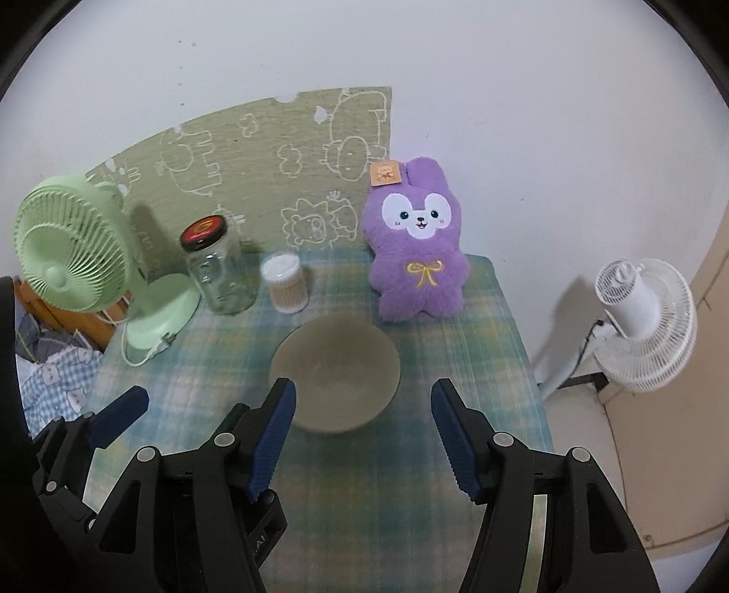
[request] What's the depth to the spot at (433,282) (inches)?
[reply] Measured from the camera, the spot at (433,282) is 13.4 in away.
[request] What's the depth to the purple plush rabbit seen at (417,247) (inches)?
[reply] Measured from the camera, the purple plush rabbit seen at (417,247) is 13.0 in away.
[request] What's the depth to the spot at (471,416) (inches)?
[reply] Measured from the camera, the spot at (471,416) is 3.4 in away.
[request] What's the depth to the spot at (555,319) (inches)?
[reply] Measured from the camera, the spot at (555,319) is 24.7 in away.
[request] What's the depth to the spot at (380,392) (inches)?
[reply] Measured from the camera, the spot at (380,392) is 9.9 in away.
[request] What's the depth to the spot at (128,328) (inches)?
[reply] Measured from the camera, the spot at (128,328) is 14.8 in away.
